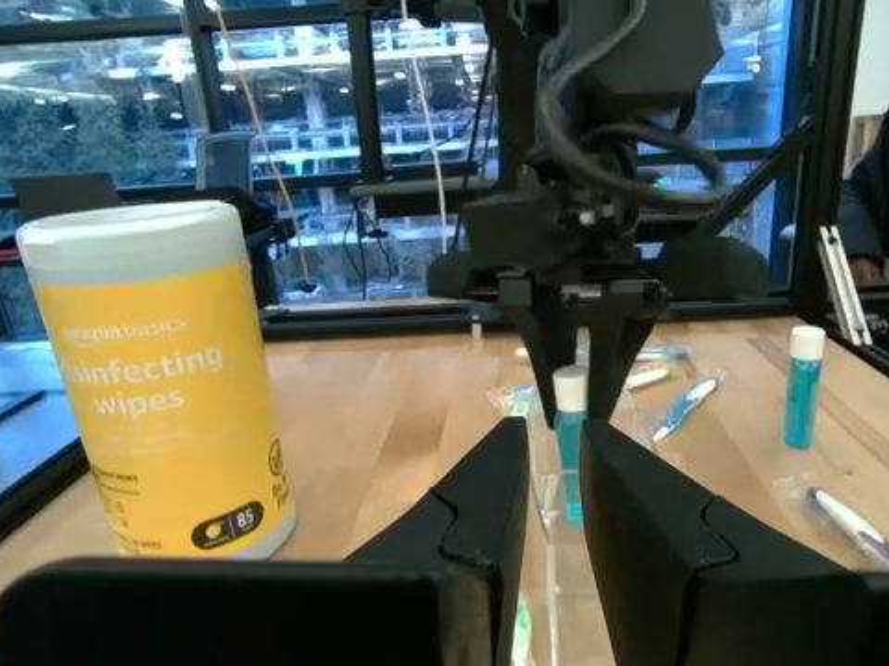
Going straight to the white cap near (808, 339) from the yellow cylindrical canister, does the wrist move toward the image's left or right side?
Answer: right
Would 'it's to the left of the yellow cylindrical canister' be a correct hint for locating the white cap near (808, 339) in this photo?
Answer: no
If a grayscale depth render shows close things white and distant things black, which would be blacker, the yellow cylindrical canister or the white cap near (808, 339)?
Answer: the white cap
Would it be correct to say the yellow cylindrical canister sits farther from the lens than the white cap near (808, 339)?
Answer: no
